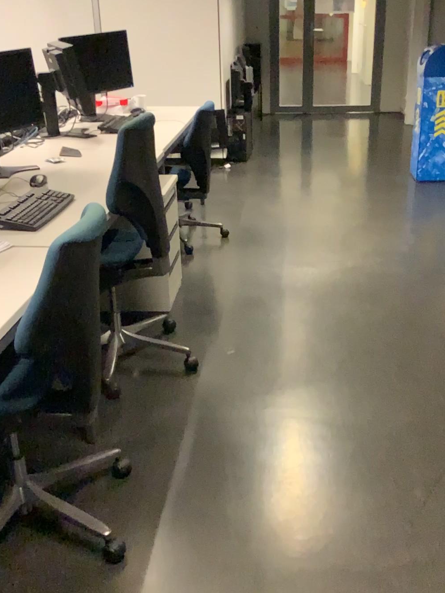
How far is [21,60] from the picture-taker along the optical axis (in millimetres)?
3286

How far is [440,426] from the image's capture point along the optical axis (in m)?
2.56

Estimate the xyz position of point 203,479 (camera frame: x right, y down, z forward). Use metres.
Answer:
(-0.06, 0.61, 2.35)

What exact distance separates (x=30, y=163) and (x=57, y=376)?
1.79 meters

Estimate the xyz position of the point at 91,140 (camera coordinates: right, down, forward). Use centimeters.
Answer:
(-71, -84, 385)

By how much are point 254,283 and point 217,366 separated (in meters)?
0.94

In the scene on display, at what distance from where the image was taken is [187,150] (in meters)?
4.52

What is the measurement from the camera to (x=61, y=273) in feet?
5.76

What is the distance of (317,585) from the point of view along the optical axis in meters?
1.88

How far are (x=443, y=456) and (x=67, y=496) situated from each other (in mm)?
1261

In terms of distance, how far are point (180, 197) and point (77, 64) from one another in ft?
3.23

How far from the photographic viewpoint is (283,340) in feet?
10.7

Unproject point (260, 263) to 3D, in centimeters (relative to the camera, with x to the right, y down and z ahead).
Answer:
(23, -20, 419)

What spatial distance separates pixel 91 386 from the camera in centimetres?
197

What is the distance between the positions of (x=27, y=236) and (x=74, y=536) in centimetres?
98

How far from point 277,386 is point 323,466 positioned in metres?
0.55

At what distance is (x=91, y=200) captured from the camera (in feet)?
9.49

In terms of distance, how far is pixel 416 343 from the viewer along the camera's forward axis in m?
3.18
